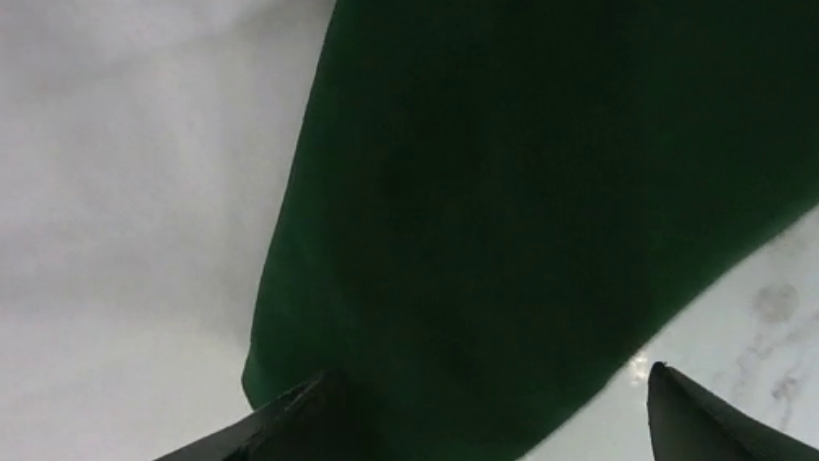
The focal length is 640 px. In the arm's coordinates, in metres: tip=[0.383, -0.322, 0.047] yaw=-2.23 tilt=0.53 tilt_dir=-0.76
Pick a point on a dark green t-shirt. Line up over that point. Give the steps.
Dark green t-shirt: pixel (590, 155)
Going straight down, the gripper lands at: (489, 339)
Offset right in the image ≈ 0.026 m
Offset up in the image ≈ 0.049 m
Image right, in the arm's axes = (cos(yaw), sin(yaw)) = (cos(-2.23), sin(-2.23)) = (-0.612, -0.790)
Image up, in the arm's axes = (-sin(yaw), cos(yaw)) = (0.790, -0.612)
Move = offset right × image right + offset up × image up = 0.026 × (-0.612, -0.790) + 0.049 × (0.790, -0.612) = (0.023, -0.051) m
Target = tip + move = (0.383, -0.322) + (0.023, -0.051) = (0.406, -0.373) m
Distance to move = √(0.023² + (-0.051)²) = 0.056 m
Lined up to begin with (within 0.02 m)? 0.056 ≥ 0.02, so no
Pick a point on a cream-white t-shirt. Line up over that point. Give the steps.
Cream-white t-shirt: pixel (118, 207)
Going straight down, the gripper lands at: (489, 339)
Offset right in the image ≈ -0.095 m
Offset up in the image ≈ 0.036 m
Image right, in the arm's axes = (cos(yaw), sin(yaw)) = (cos(-2.23), sin(-2.23)) = (-0.612, -0.790)
Image up, in the arm's axes = (-sin(yaw), cos(yaw)) = (0.790, -0.612)
Move = offset right × image right + offset up × image up = -0.095 × (-0.612, -0.790) + 0.036 × (0.790, -0.612) = (0.087, 0.053) m
Target = tip + move = (0.383, -0.322) + (0.087, 0.053) = (0.470, -0.269) m
Distance to move = √(0.087² + 0.053²) = 0.102 m
Lined up to begin with (within 0.02 m)? 0.102 ≥ 0.02, so no
